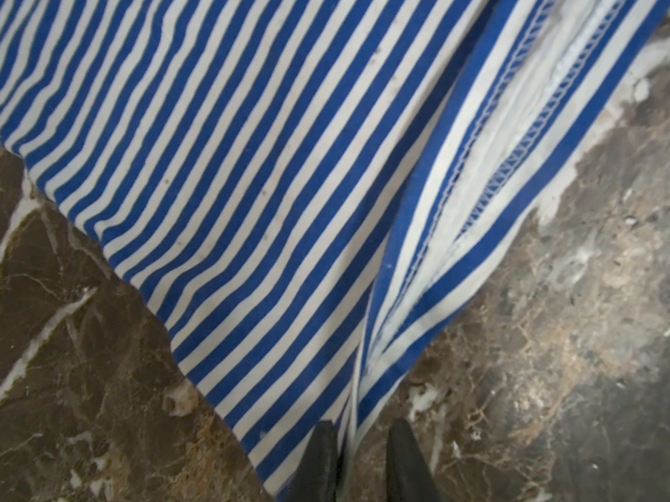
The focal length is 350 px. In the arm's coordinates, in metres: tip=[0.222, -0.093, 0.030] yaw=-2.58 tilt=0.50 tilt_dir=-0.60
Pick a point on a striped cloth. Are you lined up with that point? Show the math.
Striped cloth: at (299, 115)
Where the gripper would land: (369, 418)
Gap right in the picture: about -0.026 m
Gap up in the picture: about 0.091 m
Picture right, in the arm's axes = (cos(yaw), sin(yaw)) = (cos(-2.58), sin(-2.58)) = (-0.846, -0.533)
Picture up, in the arm's axes = (-sin(yaw), cos(yaw)) = (0.533, -0.846)
Move = gap right * picture right + gap up * picture up = -0.026 * (-0.846, -0.533) + 0.091 * (0.533, -0.846) = (0.070, -0.063) m
Target = tip + move = (0.222, -0.093) + (0.070, -0.063) = (0.292, -0.156) m
Length of the move = sqrt(0.070^2 + (-0.063)^2) = 0.094 m
Lined up (within 0.02 m)? 0.094 >= 0.02, so no
